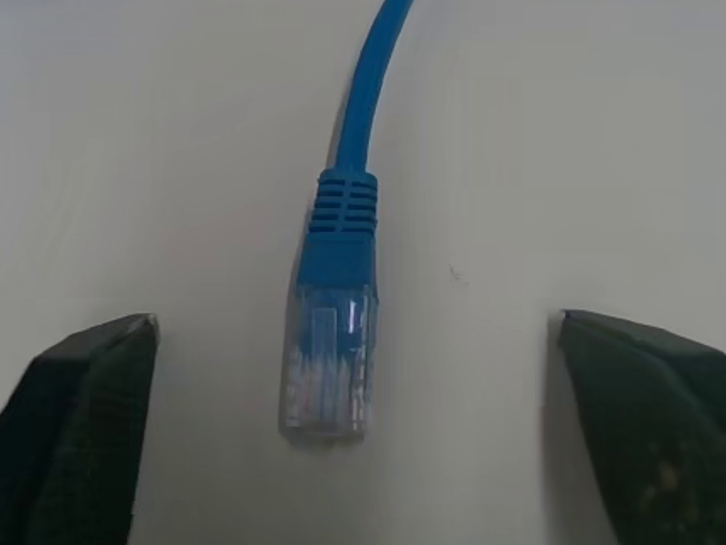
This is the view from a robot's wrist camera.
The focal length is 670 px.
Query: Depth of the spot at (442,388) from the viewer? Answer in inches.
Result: 4.2in
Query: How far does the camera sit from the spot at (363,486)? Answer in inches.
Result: 3.9in
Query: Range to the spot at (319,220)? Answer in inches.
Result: 4.2in
